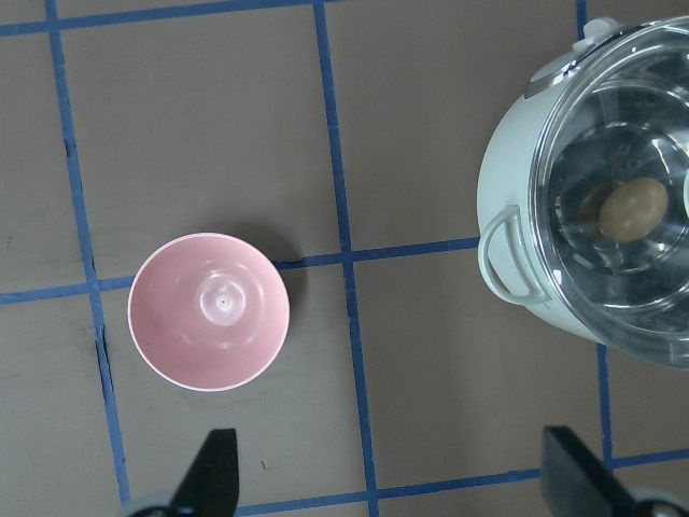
[INFO] farther target (the spot at (618, 215), the spot at (526, 397)): the spot at (526, 397)
[INFO] the spot at (165, 467) z distance from camera: 48.0cm
[INFO] the spot at (111, 422) distance from lens: 47.5cm
[INFO] the spot at (28, 461) camera depth: 47.5cm
[INFO] distance from camera to the spot at (549, 399): 48.8cm
[INFO] the spot at (308, 365) depth: 47.7cm
